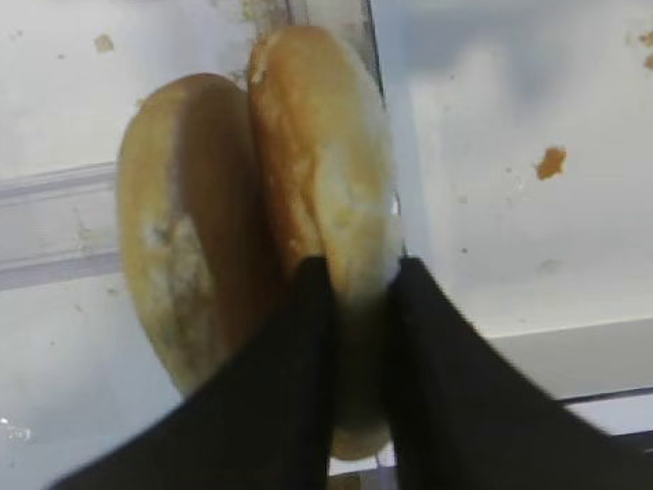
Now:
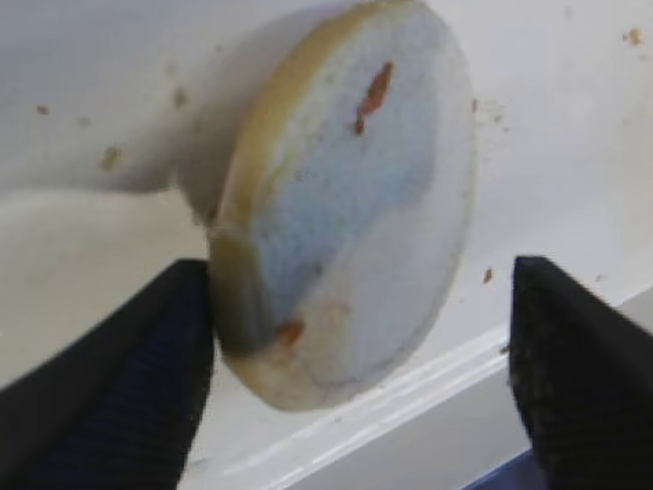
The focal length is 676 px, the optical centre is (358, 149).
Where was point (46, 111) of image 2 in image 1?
out of view
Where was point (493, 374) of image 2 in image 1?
out of view
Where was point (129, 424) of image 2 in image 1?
on the gripper
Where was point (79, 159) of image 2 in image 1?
out of view
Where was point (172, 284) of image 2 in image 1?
on the gripper
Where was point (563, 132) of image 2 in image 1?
out of view
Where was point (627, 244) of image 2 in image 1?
out of view
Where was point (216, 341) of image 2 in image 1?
on the gripper
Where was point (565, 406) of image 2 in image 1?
on the gripper
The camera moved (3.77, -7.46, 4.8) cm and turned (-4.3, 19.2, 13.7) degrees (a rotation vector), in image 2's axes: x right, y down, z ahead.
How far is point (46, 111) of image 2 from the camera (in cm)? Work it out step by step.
Same point in image 1: out of view, so can't triangulate
Estimated depth ≈ 14.2 cm
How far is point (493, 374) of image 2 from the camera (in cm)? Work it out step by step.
Same point in image 1: out of view, so can't triangulate
Estimated depth ≈ 22.4 cm
